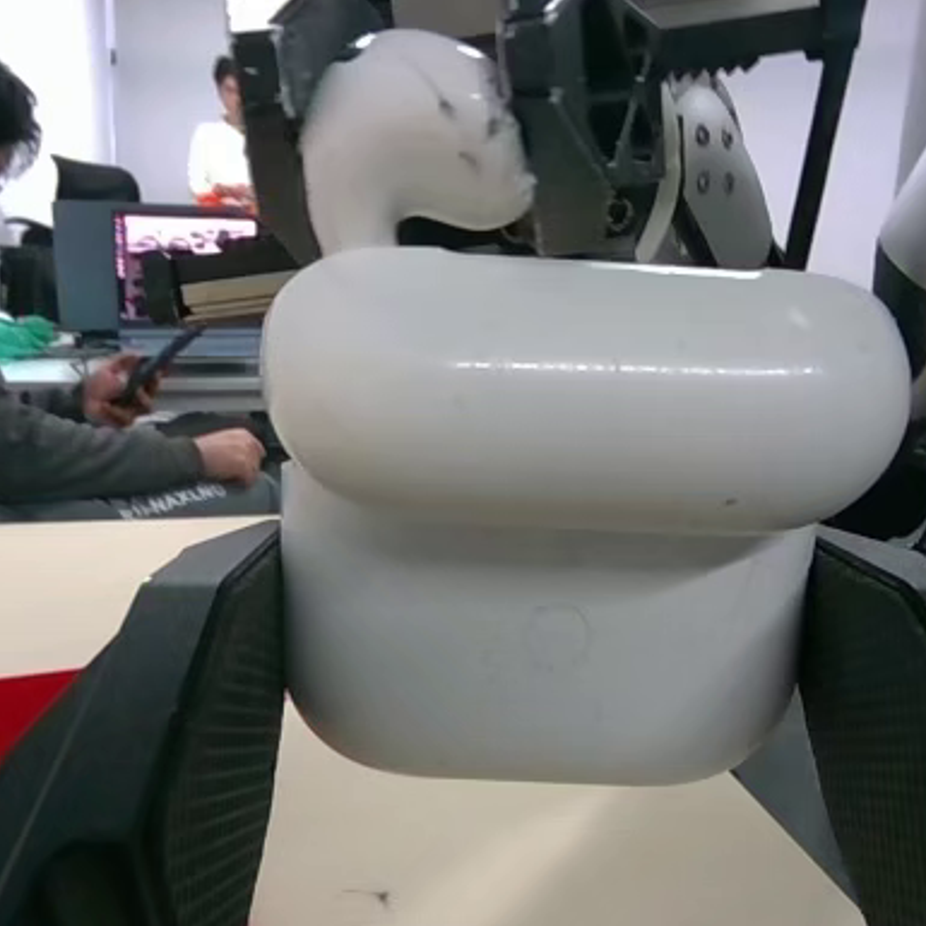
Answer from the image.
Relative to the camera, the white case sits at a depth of 8 cm.
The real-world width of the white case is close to 5 cm.
